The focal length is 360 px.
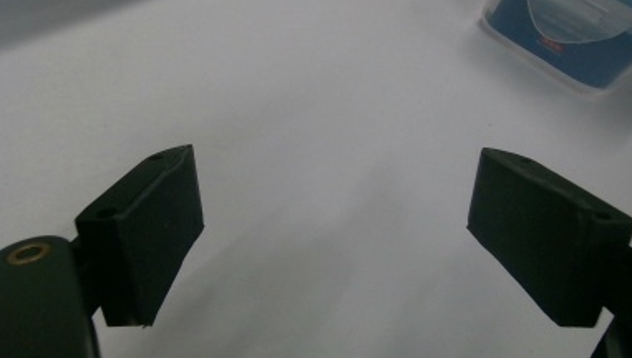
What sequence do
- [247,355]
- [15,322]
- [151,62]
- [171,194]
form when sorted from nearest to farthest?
[15,322] → [171,194] → [247,355] → [151,62]

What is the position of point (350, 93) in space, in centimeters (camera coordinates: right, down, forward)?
(1.7, -4.1, 17.1)

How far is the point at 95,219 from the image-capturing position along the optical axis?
2.65 inches

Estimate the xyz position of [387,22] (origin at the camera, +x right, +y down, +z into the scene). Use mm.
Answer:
(41, -90, 204)

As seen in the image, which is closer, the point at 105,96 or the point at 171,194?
the point at 171,194

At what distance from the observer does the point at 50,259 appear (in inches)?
2.48

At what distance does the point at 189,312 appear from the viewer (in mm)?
112

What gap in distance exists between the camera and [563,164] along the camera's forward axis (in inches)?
6.57

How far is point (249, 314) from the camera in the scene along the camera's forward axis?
11.5 cm

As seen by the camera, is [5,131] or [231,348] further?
[5,131]

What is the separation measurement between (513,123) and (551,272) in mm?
121

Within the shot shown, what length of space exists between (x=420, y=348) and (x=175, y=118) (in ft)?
0.419

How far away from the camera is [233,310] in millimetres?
115

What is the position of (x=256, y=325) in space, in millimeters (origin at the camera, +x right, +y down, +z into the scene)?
(-19, 46, 113)

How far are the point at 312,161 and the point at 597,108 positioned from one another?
0.520ft

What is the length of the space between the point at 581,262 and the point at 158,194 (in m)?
0.087

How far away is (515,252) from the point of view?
8.6 centimetres

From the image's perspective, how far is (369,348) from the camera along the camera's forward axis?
0.376 ft

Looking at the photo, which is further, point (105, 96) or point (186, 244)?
point (105, 96)

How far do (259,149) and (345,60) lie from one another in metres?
0.071

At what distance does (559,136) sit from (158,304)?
18.8 centimetres

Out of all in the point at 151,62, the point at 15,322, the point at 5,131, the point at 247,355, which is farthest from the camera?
the point at 151,62

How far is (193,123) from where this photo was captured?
150 mm
